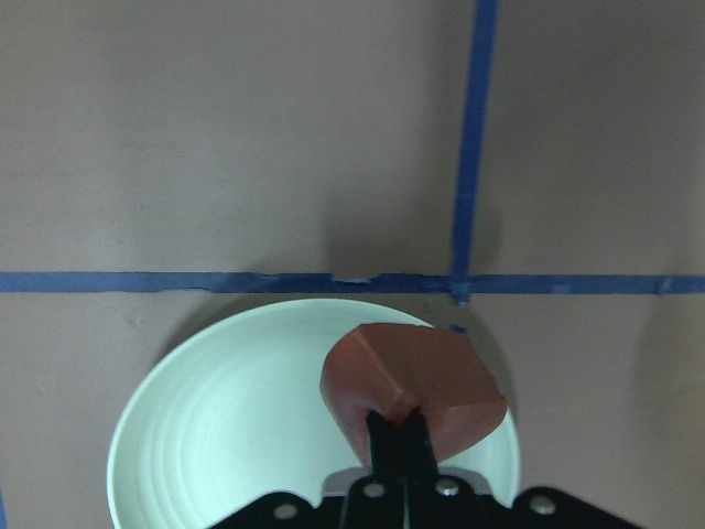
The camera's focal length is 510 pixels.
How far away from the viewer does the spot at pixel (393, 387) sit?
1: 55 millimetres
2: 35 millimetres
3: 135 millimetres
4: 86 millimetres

3

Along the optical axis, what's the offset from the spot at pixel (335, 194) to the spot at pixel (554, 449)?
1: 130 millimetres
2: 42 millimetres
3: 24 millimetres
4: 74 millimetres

2

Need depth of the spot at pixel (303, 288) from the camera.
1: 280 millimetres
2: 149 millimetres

1

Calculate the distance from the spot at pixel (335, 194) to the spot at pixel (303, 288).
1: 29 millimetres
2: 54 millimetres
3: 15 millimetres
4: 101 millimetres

2

